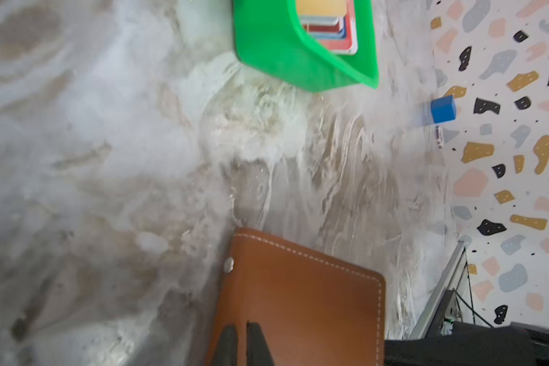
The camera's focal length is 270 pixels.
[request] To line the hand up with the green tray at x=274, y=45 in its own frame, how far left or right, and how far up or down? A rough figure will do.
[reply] right: 1 cm, up: 8 cm
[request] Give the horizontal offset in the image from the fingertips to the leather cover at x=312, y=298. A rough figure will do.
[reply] right: 3 cm
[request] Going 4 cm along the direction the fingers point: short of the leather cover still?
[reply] no
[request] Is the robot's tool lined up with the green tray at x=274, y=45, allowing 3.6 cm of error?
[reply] no
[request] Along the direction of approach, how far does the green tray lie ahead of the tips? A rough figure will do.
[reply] around 7 cm
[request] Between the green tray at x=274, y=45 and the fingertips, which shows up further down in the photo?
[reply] the fingertips
